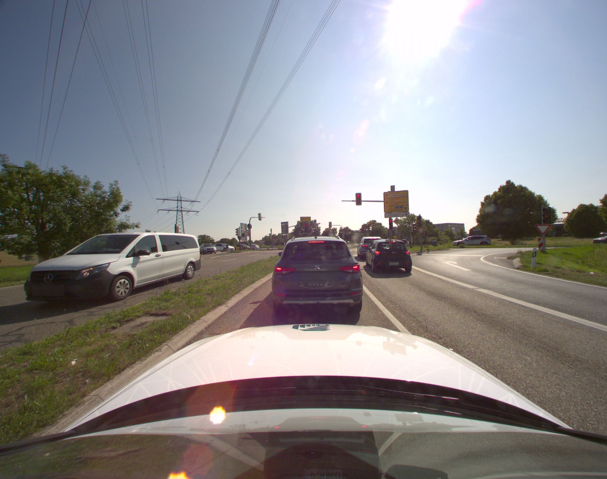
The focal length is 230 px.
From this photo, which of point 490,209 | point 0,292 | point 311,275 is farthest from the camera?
point 490,209

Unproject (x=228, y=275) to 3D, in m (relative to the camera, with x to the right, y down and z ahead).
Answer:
(-3.14, 1.46, 9.00)

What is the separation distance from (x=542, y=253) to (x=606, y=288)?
38.6 ft

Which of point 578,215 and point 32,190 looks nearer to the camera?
point 32,190

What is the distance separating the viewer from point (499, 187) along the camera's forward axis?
38.8 meters

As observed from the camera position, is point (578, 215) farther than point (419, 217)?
Yes

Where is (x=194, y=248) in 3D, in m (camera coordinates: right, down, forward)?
(-4.73, 0.43, 9.50)

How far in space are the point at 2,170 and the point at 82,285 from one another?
9.22m

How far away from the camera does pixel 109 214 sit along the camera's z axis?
541 inches

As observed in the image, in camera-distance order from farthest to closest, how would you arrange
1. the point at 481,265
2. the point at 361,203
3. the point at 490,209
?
the point at 490,209, the point at 361,203, the point at 481,265

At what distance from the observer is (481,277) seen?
27.7ft

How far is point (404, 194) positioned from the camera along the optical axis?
23848 mm

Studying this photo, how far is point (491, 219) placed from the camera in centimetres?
3759

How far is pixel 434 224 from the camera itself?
255ft

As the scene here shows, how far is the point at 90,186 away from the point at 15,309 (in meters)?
10.2

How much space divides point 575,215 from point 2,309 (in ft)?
356

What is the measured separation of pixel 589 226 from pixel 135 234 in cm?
10725

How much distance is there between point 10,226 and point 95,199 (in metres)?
3.57

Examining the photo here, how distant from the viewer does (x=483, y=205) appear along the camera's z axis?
132 feet

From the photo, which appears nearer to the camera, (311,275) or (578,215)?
(311,275)

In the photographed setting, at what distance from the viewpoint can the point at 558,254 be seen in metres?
15.0

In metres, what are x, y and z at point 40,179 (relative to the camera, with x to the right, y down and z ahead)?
(-12.64, -2.77, 10.73)

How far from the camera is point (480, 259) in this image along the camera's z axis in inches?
555
